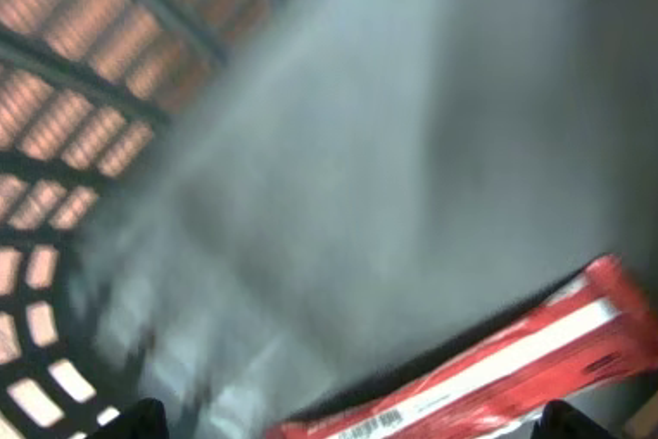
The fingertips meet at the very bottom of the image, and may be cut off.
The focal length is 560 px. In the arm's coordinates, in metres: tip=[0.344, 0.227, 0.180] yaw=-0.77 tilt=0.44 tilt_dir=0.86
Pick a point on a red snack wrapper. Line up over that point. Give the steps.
Red snack wrapper: pixel (589, 337)
Spot straight below the gripper: (356, 300)
Offset right in the image ≈ 0.097 m
Offset up in the image ≈ -0.011 m
Image right, in the arm's axes = (cos(yaw), sin(yaw)) = (cos(-0.77), sin(-0.77)) = (0.718, -0.696)
Image up, in the arm's axes = (-sin(yaw), cos(yaw)) = (0.696, 0.718)
Move = offset right × image right + offset up × image up = 0.097 × (0.718, -0.696) + (-0.011) × (0.696, 0.718) = (0.062, -0.075) m
New position = tip + move = (0.344, 0.227) + (0.062, -0.075) = (0.406, 0.152) m
Length of the move = √(0.062² + (-0.075)²) = 0.097 m
Lined up to begin with (within 0.02 m)? 0.097 ≥ 0.02, so no
